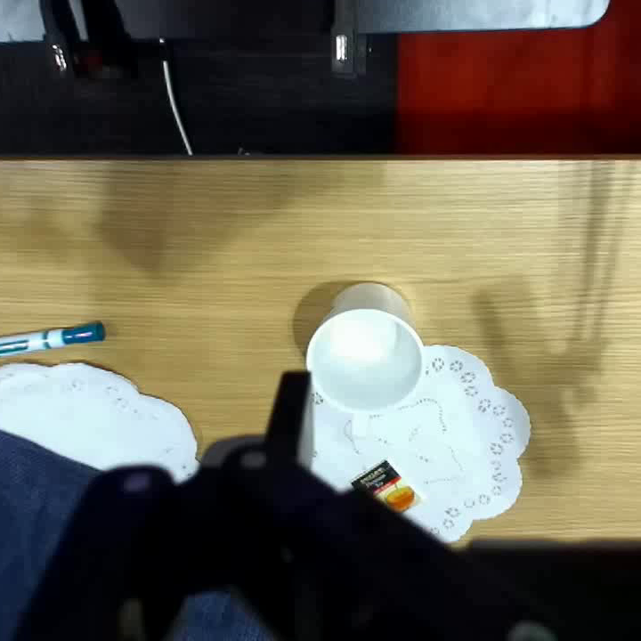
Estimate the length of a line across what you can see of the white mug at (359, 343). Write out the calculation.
Physical size ≈ 10.6 cm
Opposite edges: (340, 293), (385, 409)
Apparent size = √((385 − 340)² + (409 − 293)²) = 124 px
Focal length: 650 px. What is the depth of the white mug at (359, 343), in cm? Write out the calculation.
Distance = focal length × physical size / apparent size = 650 × 10.6 / 124 = 55.6 cm
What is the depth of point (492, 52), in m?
1.226
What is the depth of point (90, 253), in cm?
57.1
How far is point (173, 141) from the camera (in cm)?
136.6
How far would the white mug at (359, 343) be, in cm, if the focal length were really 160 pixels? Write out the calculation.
Distance = focal length × physical size / apparent size = 160 × 10.6 / 124 = 13.7 cm
